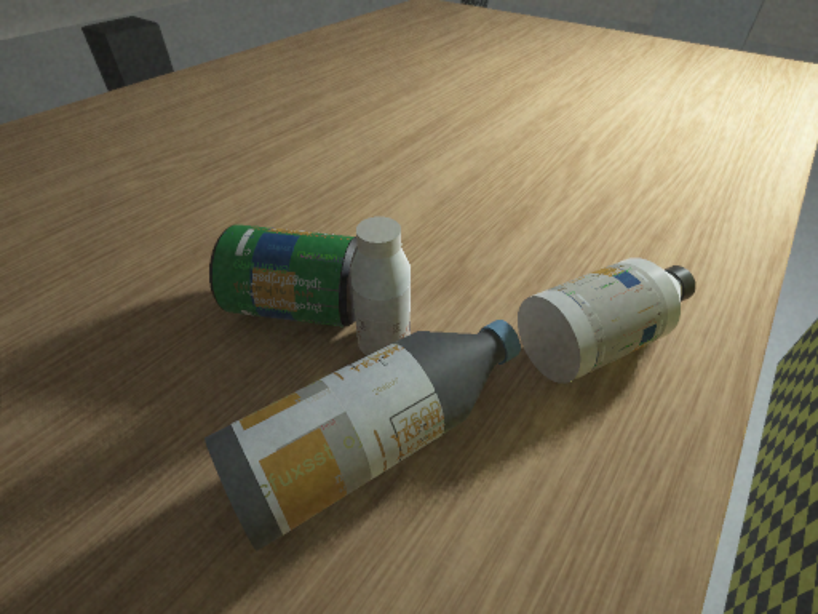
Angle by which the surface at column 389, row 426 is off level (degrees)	49
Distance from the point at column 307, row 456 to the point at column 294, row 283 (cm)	15
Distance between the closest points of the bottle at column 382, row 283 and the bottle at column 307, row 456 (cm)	2
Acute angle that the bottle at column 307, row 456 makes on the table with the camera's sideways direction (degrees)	34
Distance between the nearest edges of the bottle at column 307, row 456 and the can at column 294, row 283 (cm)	5
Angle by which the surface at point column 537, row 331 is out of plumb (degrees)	0
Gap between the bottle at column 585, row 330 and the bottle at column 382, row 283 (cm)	8
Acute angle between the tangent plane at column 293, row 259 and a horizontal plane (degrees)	29
